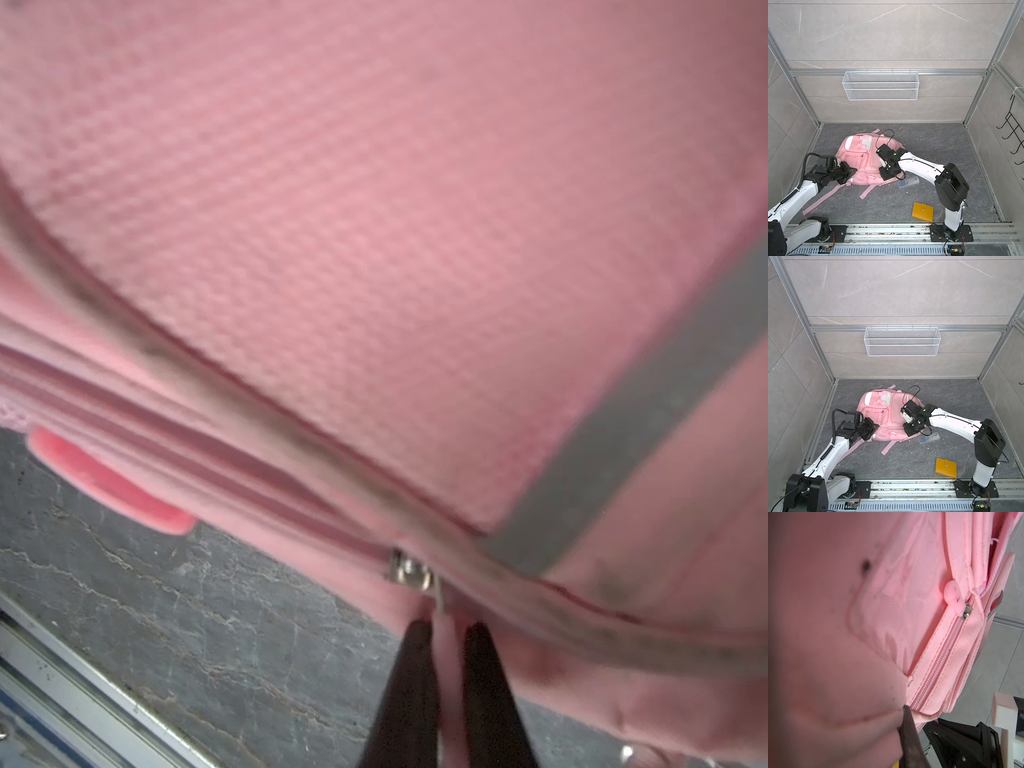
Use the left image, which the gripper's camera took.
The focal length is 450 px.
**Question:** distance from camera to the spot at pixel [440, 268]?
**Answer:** 52 mm

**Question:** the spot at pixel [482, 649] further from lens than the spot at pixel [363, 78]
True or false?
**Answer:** true

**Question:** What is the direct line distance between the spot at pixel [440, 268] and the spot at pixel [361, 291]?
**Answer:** 10 mm

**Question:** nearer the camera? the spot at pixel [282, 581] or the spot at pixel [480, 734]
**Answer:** the spot at pixel [480, 734]

